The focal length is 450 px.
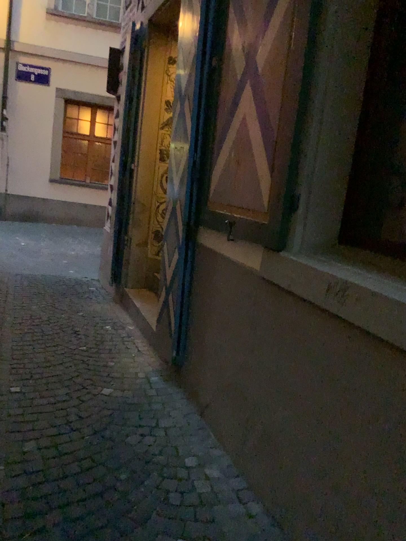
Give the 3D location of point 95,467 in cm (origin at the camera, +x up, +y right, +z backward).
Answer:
(-94, -49, -207)

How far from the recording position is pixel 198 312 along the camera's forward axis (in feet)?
8.87

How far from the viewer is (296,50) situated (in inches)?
71.7

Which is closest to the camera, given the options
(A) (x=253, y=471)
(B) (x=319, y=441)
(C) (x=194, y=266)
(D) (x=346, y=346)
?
(D) (x=346, y=346)

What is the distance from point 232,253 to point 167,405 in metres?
1.05

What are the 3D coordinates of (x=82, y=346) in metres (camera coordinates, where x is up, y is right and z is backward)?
(-0.65, -0.95, -3.54)

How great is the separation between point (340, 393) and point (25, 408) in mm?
1843

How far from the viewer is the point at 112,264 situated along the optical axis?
4.77 metres

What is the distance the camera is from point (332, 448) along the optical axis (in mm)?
1531

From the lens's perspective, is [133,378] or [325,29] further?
[133,378]

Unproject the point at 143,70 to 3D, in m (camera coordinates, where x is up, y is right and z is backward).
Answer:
(1.89, -0.57, -4.36)

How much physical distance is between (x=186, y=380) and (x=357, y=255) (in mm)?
1591

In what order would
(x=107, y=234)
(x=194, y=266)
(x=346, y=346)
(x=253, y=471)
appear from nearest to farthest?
1. (x=346, y=346)
2. (x=253, y=471)
3. (x=194, y=266)
4. (x=107, y=234)

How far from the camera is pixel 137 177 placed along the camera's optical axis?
14.8ft

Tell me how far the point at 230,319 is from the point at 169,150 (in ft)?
4.21

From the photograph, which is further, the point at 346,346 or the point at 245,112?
the point at 245,112

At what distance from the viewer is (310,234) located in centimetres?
183

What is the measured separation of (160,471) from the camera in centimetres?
208

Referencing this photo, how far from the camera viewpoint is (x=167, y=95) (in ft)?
14.7

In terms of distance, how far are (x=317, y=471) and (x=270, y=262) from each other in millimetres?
829

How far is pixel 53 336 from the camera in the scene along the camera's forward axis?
3.70m

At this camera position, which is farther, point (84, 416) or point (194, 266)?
point (194, 266)

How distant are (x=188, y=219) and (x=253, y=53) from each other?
39.7 inches
